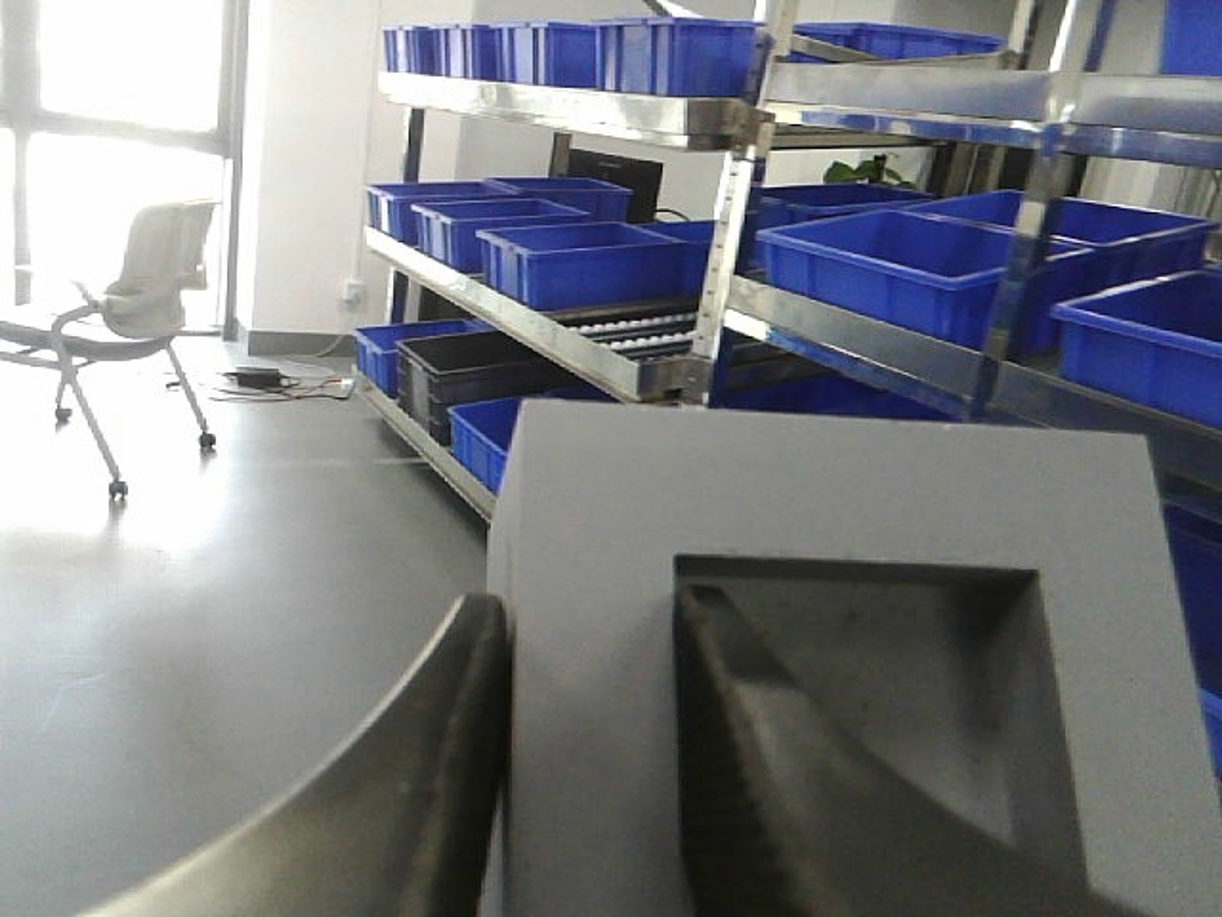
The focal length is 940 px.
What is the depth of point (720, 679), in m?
0.09
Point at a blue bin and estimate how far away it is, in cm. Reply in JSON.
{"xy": [592, 262], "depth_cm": 239.4}
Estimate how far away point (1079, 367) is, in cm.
126.5
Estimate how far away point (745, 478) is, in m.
0.12
